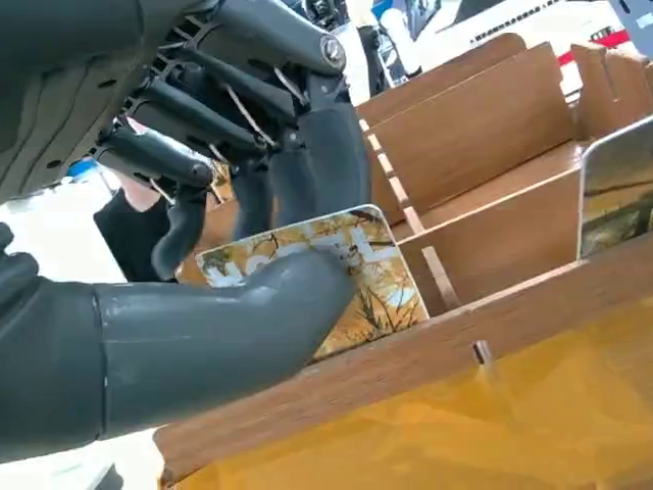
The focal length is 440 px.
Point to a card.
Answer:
(360, 281)

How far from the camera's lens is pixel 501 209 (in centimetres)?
14.2

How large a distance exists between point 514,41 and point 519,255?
0.161 m

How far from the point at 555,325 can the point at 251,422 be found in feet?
0.281

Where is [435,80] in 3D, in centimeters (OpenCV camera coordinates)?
(6.1, -9.3, 25.3)

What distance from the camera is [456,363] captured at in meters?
0.118

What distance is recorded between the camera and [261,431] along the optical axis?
12.6 cm

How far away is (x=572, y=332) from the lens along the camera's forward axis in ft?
0.377

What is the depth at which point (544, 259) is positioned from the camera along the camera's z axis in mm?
146

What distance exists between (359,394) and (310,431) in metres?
0.018

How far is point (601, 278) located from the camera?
0.110 meters

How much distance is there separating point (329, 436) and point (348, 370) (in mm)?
22

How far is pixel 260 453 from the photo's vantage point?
128 millimetres

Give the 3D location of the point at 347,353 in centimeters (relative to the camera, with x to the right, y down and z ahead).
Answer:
(0.5, 2.9, 11.9)

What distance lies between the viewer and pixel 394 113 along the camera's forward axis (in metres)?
0.256
